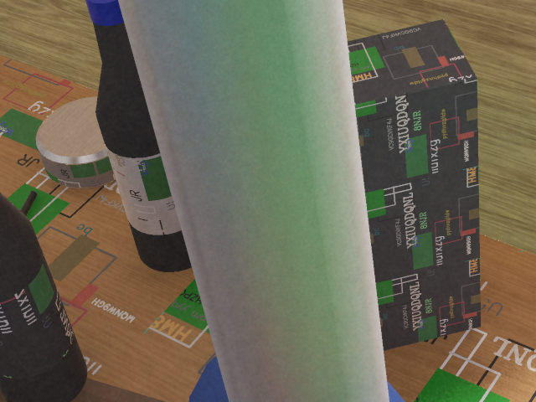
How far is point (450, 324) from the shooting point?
2.545 feet

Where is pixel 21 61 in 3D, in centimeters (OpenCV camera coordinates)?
(-29.8, -16.9, 138.8)

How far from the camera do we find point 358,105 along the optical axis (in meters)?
0.635

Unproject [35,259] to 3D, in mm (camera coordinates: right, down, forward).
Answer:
(-143, 36, 708)

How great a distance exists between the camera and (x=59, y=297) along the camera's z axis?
0.748 meters

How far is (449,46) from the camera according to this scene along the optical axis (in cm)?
66.1

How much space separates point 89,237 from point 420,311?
0.284m

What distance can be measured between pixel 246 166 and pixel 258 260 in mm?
50

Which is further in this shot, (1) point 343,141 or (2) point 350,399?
(2) point 350,399

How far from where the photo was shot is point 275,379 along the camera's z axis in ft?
1.651

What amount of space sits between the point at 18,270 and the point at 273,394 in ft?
0.798

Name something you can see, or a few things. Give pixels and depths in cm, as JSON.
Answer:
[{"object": "can", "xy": [74, 146], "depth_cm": 93.1}]

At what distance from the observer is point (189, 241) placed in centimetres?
47.2

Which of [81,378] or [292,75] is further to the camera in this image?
[81,378]

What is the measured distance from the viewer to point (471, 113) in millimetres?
655

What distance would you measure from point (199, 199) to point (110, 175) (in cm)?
50.9

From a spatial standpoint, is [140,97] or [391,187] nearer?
[391,187]

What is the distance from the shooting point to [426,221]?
706mm
